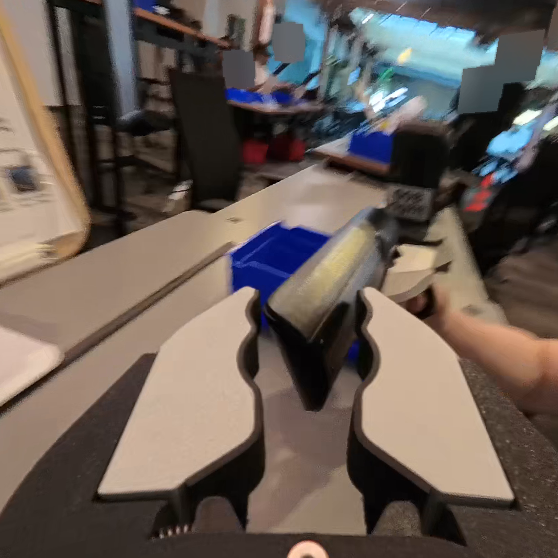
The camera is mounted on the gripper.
Report the depth value at the surface at (498,9). In centimeters, please. Leave out the unit. 493.8
What's the z-distance of the surface at (317,432) from the camera? In centimeters, please. Leave out the unit. 38.2
What's the distance between the surface at (75,367) and the surface at (429,318)? In centimeters, please. Leave out the unit. 38.3
The surface at (550,164) nearer to the lens than the surface at (524,384)? no
Depth of the surface at (429,318) from the viewer? In centimeters, please. Leave out the unit. 32.7
Find the distance between the surface at (75,367) and the camera. In centimeters, please. Leave out the unit. 41.4
The surface at (88,333) is how far from the camera? In centimeters, please. Leave out the unit. 47.0
